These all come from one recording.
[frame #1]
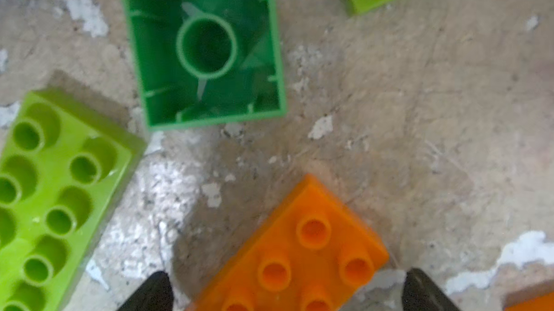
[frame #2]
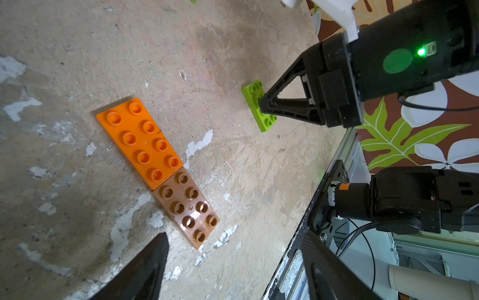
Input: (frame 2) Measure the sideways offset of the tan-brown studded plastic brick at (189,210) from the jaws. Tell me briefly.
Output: 4.2 cm left.
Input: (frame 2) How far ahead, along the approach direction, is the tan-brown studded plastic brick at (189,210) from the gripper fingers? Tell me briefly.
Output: Looks like 4.6 cm.
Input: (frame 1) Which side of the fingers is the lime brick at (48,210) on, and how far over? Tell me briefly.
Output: Should be 6.3 cm left.
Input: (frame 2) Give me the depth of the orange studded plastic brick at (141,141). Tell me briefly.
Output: Maybe 13.0 cm.
